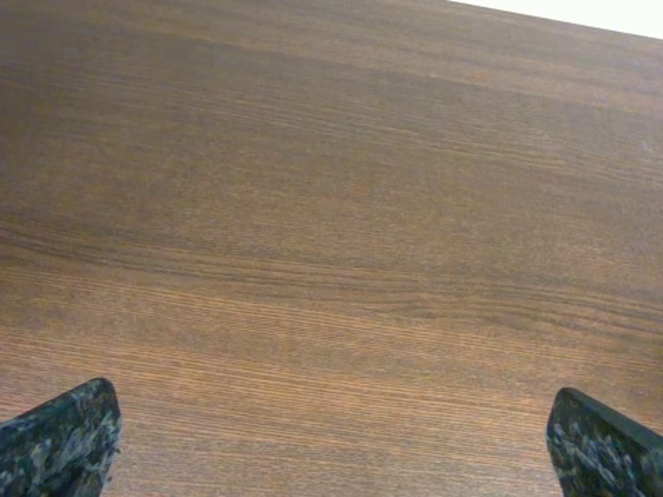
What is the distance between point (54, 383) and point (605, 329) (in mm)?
415

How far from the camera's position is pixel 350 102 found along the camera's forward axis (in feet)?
1.478

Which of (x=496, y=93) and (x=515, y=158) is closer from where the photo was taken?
(x=515, y=158)

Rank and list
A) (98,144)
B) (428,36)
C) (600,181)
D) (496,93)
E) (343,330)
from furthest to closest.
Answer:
(428,36), (496,93), (600,181), (98,144), (343,330)

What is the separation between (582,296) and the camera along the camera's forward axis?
0.373 metres

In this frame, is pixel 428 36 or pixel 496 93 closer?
pixel 496 93

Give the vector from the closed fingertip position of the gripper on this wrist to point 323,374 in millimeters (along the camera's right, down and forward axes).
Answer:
(-7, 57, 226)

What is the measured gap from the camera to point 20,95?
41.2 centimetres

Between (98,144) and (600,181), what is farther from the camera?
(600,181)

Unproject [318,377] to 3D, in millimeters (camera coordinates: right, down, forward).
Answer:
(-9, 92, 321)

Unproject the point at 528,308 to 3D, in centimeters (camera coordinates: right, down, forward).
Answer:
(16.2, 4.9, 36.3)

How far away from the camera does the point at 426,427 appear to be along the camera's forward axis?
0.311 meters

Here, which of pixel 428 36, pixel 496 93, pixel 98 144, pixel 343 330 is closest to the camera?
pixel 343 330

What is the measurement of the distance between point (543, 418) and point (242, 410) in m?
0.217

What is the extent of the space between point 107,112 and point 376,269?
0.933 feet

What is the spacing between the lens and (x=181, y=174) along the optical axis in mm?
389

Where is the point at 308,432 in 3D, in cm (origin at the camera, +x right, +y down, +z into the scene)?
(-1.5, 12.5, 30.3)

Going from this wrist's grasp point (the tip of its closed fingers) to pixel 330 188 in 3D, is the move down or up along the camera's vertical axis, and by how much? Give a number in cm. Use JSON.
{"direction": "up", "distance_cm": 8.7}

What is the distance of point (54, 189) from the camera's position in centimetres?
37.0

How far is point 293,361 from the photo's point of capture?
1.063 feet

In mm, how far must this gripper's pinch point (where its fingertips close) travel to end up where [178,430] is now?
240

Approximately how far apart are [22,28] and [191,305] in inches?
13.87

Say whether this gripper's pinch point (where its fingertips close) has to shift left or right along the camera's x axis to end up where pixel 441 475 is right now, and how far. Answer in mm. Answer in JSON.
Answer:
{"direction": "right", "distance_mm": 72}

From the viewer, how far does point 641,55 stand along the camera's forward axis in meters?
0.542

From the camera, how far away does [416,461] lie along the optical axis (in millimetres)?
300

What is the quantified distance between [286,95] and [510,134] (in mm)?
231

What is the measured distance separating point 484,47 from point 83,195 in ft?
1.477
